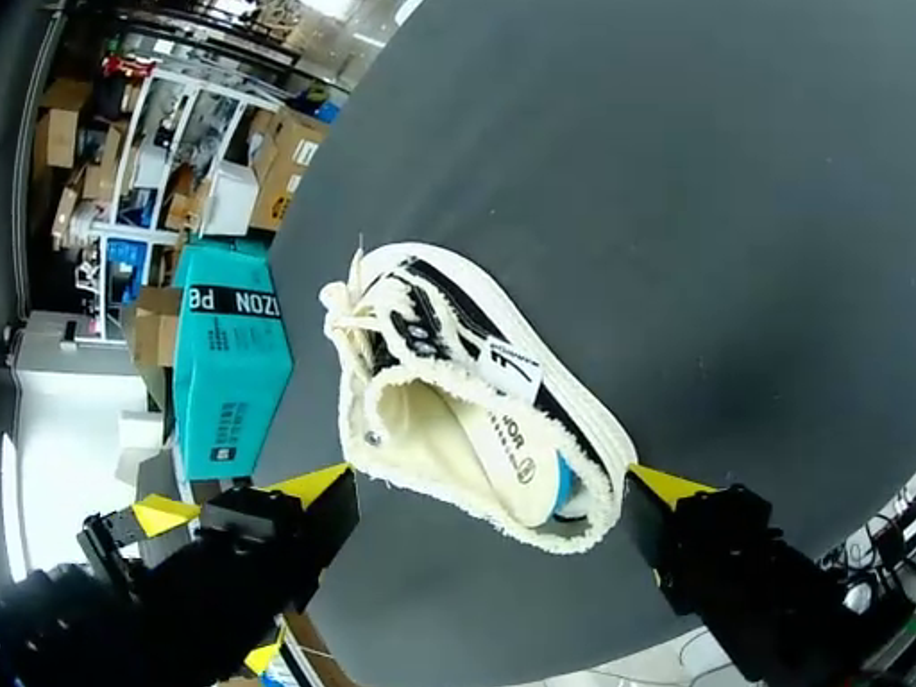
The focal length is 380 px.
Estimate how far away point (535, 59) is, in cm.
25.9
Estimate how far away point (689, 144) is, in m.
0.182
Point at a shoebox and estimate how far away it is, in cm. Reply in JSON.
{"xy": [233, 355], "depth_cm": 40.5}
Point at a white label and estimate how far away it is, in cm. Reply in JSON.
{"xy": [512, 371], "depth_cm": 18.8}
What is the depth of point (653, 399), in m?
0.190
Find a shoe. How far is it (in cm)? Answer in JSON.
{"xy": [464, 412], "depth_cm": 23.0}
